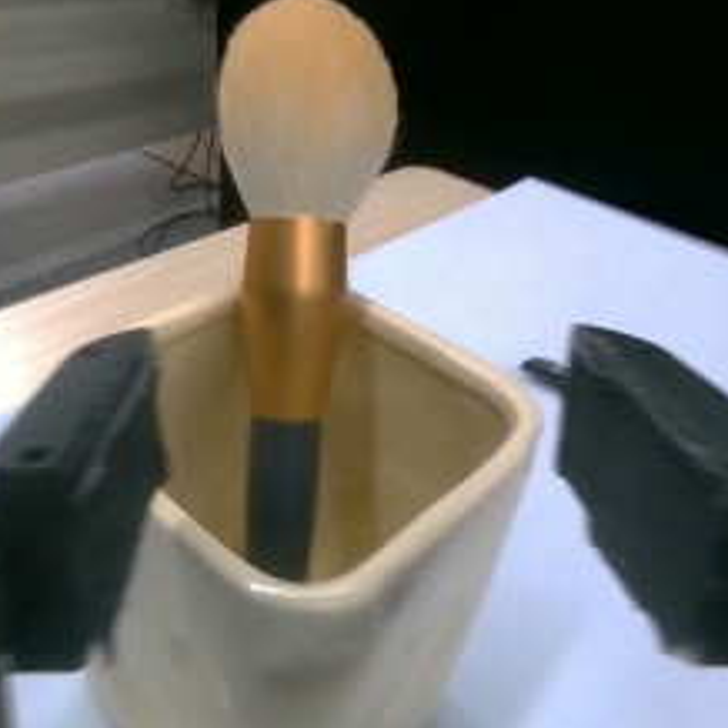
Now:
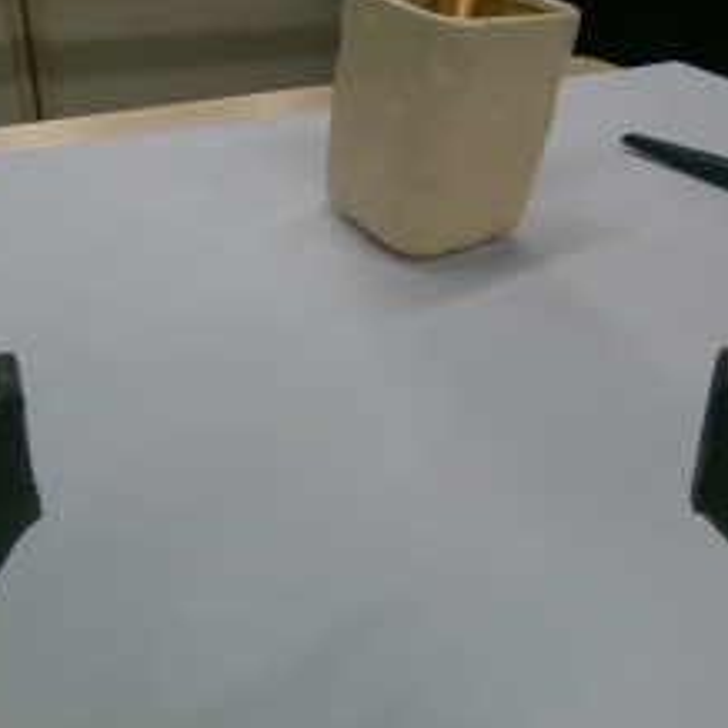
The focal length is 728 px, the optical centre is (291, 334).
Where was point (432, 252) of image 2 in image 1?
out of view
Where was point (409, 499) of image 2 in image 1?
out of view
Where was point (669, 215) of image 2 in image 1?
hidden
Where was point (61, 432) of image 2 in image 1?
out of view
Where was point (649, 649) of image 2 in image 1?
out of view
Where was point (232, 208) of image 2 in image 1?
out of view
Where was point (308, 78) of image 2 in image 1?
[102, 143]
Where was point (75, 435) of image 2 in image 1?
out of view
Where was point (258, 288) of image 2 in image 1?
out of view
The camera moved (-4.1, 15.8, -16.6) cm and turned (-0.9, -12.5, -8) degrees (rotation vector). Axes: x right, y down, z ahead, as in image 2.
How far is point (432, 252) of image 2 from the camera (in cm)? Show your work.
Match in image 1: out of view, so can't triangulate
Estimated depth ≈ 33.3 cm
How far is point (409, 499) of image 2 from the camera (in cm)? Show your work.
Match in image 1: out of view, so can't triangulate
Estimated depth ≈ 22.3 cm
